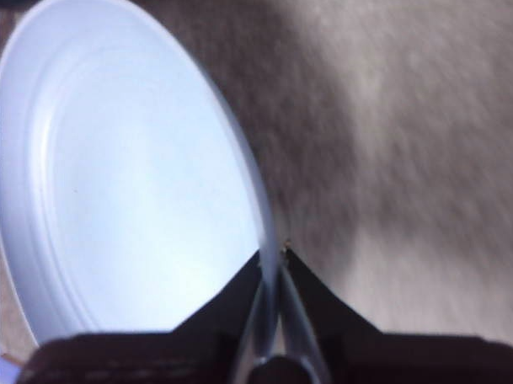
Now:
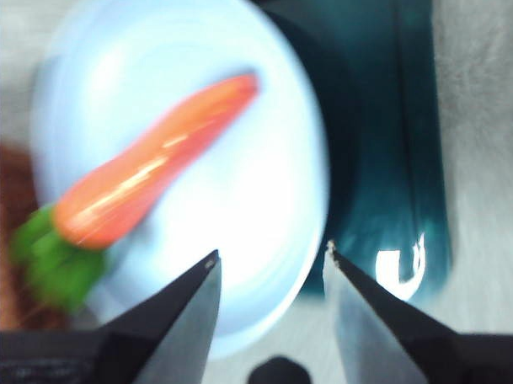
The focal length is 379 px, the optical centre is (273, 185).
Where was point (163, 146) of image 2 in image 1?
out of view
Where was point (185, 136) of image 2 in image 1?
out of view
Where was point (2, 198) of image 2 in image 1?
out of view
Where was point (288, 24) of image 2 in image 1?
out of view
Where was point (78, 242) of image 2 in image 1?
out of view
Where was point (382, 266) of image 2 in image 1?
out of view
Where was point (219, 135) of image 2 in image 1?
out of view
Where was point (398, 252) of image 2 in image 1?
out of view
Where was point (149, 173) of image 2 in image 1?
out of view
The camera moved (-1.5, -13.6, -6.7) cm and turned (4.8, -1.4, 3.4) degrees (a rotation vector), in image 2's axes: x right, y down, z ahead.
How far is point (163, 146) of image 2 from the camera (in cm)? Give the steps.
Match in image 1: out of view, so can't triangulate
Depth by eye ≈ 20.4 cm
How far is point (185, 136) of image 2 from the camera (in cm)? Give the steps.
Match in image 1: out of view, so can't triangulate
Depth by eye ≈ 19.9 cm
